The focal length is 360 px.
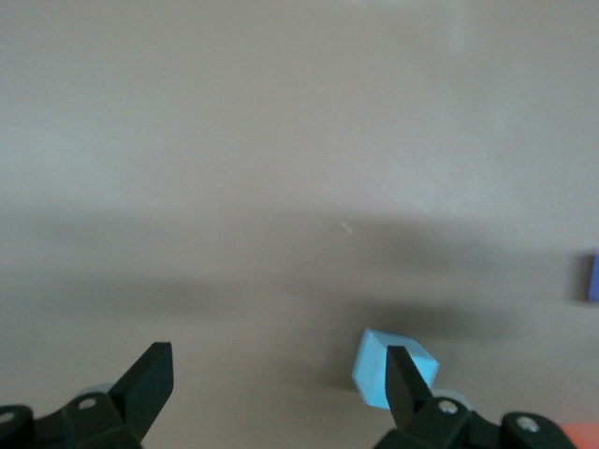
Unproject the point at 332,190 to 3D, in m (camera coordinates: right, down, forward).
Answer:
(0.033, -0.041, 0.392)

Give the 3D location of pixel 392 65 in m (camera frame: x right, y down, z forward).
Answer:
(0.097, -0.176, 0.390)

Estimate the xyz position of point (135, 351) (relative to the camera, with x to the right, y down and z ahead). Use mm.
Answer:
(-179, 132, 386)

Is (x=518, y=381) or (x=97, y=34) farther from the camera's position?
(x=518, y=381)

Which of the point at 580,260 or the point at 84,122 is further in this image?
the point at 580,260

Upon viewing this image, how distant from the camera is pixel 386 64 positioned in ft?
1.28

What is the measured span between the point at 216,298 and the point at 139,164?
0.534 ft

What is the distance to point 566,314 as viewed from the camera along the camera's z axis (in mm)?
423

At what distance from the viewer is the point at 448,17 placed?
39.2 centimetres

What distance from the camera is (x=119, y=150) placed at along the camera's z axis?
37.3cm

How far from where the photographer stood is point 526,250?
415 mm

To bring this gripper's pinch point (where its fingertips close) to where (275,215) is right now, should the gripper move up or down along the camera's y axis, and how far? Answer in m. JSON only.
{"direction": "up", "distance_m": 0.076}

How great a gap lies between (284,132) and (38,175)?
256 millimetres

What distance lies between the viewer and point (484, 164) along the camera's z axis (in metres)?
0.41

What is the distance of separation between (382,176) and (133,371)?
12.81 inches

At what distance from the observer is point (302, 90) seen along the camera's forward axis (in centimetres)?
38.4

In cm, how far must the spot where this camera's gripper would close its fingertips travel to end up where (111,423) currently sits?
7.9

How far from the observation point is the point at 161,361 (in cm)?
14.0

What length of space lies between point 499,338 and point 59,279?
0.49m

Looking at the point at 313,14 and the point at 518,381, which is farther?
the point at 518,381

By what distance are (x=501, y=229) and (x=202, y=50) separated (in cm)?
38.1

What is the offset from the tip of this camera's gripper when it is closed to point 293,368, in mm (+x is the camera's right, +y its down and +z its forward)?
(0, 92, 237)

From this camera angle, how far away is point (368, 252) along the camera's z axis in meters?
0.40

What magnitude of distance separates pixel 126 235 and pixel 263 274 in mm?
149

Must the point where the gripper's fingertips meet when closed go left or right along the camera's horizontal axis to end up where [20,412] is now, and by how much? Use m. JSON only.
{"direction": "left", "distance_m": 0.069}
